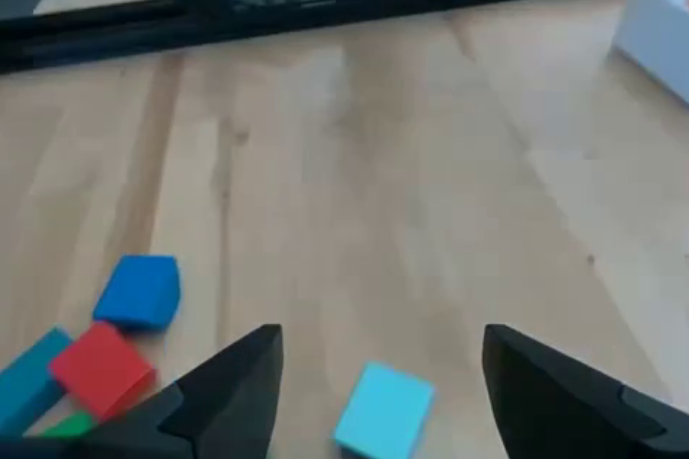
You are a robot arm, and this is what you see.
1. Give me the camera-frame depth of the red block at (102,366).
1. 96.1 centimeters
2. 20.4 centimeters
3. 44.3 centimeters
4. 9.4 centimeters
2. 20.4 centimeters
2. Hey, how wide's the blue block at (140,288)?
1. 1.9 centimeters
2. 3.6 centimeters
2. 3.6 centimeters
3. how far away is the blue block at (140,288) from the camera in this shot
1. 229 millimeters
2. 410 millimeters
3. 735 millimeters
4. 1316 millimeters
1. 229 millimeters
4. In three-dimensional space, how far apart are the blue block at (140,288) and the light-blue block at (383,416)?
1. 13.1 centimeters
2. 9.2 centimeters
1. 13.1 centimeters
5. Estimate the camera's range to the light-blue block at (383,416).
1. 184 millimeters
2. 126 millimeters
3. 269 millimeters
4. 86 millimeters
1. 184 millimeters
